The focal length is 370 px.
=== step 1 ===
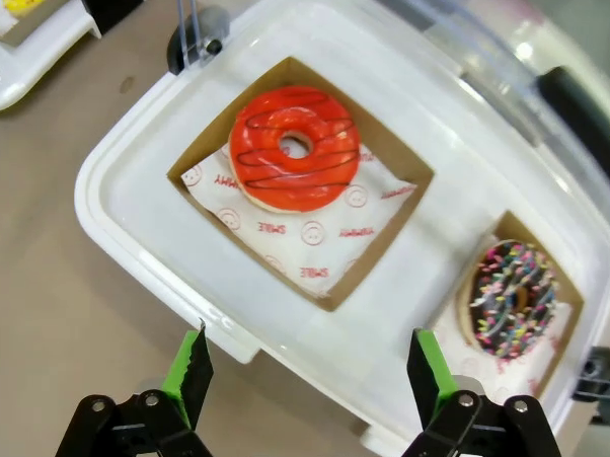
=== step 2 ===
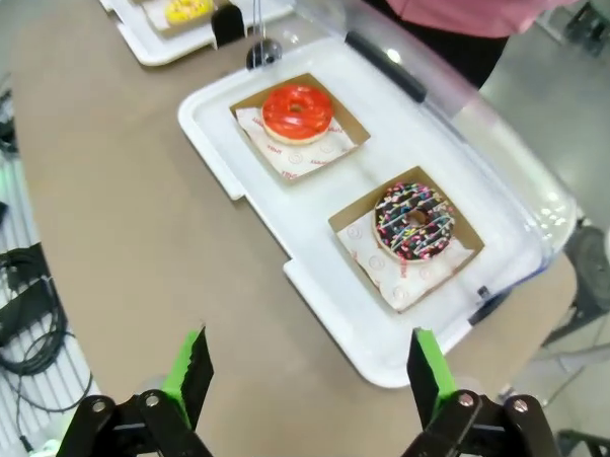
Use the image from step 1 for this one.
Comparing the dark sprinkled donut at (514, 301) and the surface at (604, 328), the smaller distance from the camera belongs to the dark sprinkled donut at (514, 301).
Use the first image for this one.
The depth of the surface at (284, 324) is 0.25 m.
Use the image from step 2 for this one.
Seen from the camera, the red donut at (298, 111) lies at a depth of 0.47 m.
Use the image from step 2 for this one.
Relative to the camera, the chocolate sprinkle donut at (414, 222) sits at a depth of 0.41 m.
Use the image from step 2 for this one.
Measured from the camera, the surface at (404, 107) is 0.52 m away.
